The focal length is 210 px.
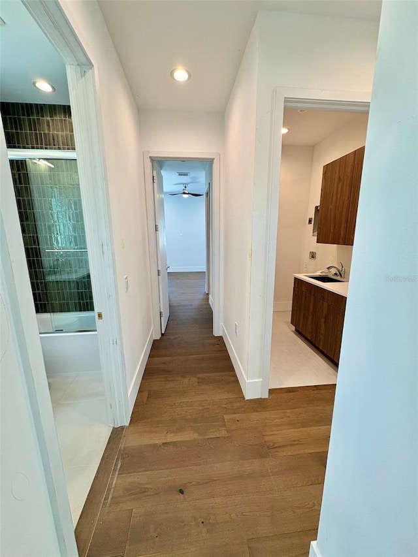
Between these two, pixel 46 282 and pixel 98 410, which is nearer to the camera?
pixel 98 410

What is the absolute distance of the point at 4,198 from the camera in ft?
1.88

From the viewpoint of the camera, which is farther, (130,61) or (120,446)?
(130,61)

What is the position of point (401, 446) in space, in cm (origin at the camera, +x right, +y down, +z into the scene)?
(48, 42, 52)

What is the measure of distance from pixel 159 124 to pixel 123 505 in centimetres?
323

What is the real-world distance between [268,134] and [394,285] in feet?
4.51

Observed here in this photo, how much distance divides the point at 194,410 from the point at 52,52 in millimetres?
2797

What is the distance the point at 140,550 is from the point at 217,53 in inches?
121

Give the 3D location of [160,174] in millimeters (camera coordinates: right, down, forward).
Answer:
(-682, -1466, 2961)

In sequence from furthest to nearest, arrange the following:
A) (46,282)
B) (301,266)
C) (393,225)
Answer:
(301,266) → (46,282) → (393,225)

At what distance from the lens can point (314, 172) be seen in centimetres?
352

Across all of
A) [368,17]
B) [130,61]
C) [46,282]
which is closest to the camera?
[368,17]

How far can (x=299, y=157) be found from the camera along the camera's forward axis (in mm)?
3512

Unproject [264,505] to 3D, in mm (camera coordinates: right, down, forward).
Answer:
(295, 1197, 1115)

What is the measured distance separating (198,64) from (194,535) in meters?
3.08

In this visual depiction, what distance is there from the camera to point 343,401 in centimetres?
74

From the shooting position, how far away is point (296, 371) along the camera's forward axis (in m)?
2.23

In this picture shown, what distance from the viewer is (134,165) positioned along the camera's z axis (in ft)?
7.00

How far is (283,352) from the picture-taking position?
2590 mm

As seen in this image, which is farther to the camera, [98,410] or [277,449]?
[98,410]

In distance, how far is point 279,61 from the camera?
140 centimetres

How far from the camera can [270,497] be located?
1.15m

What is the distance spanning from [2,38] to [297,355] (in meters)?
3.56
